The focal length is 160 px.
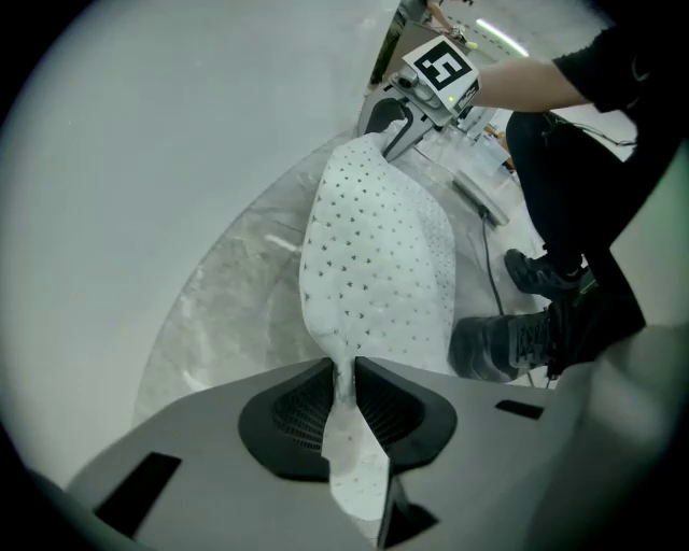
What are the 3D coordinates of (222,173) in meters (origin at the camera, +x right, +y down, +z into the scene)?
(-0.152, -0.129, 0.156)

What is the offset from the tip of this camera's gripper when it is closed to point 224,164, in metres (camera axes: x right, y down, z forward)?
(-0.156, -0.193, 0.042)

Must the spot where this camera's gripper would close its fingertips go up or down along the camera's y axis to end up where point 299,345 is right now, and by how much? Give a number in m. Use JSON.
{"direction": "down", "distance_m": 0.026}

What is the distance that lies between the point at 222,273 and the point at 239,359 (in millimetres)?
110

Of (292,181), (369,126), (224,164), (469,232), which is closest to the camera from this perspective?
(224,164)

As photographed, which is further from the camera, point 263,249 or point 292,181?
point 292,181

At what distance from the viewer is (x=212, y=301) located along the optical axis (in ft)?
0.551

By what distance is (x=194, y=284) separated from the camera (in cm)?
16.8

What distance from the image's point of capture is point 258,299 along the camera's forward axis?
184mm

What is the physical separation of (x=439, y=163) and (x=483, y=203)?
26.9 cm

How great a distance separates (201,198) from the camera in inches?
5.70

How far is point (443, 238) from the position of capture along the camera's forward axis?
296 millimetres

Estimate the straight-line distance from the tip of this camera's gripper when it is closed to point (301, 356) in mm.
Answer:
89

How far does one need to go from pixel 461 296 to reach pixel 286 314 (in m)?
0.311

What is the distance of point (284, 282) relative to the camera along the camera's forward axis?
0.657 feet

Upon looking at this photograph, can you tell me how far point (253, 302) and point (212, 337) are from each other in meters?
0.065

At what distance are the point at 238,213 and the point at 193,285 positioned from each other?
4.95 inches

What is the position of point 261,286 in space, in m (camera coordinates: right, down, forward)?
(-0.104, 0.013, 0.191)

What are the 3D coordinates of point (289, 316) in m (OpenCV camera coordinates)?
(-0.065, 0.048, 0.185)

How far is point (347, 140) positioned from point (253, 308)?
0.527 meters

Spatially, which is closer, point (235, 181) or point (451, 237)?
point (235, 181)

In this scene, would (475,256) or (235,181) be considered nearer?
(235,181)

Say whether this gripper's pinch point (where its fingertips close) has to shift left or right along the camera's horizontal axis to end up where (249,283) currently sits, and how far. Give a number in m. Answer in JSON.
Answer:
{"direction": "left", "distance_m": 0.127}

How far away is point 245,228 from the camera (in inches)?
8.53

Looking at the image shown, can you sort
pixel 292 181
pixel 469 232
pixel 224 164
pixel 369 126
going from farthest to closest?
pixel 469 232 → pixel 292 181 → pixel 369 126 → pixel 224 164

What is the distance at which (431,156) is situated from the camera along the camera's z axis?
0.541 meters

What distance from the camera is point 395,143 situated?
0.635 feet
